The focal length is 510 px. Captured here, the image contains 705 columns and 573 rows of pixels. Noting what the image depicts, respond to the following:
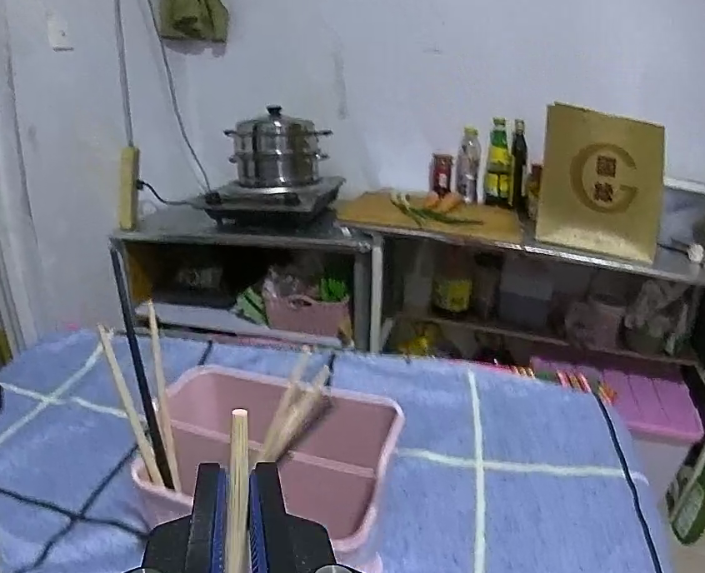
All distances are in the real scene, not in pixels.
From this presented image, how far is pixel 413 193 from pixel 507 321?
1.567 feet

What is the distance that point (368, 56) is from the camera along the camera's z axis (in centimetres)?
150.2

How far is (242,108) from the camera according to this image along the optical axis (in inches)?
65.08

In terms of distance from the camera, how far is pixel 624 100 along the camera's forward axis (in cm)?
133.0

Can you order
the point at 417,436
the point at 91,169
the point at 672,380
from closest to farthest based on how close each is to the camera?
the point at 417,436 → the point at 91,169 → the point at 672,380

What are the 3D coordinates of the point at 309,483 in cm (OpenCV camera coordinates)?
(-2.2, 11.4, 28.4)

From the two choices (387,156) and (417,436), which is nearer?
(417,436)

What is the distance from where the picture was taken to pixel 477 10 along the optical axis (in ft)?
4.488

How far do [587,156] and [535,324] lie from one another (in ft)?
1.988

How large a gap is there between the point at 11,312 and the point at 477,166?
1394 millimetres

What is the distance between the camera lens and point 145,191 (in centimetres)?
144.8

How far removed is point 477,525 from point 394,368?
0.240m

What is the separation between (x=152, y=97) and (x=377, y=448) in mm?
1467

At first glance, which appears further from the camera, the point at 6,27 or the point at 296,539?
the point at 6,27

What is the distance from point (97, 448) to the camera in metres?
0.442

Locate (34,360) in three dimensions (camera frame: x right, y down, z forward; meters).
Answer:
(-0.429, 0.094, 0.596)

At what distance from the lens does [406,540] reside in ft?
1.197

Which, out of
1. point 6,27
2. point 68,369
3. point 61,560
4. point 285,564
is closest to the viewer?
point 285,564

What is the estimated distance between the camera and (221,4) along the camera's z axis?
4.969 feet

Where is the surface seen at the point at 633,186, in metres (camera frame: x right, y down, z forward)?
(0.636, -0.233, 1.005)

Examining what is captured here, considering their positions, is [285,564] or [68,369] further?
[68,369]

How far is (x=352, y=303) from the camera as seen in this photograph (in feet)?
4.342

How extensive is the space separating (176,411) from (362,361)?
1.019 ft
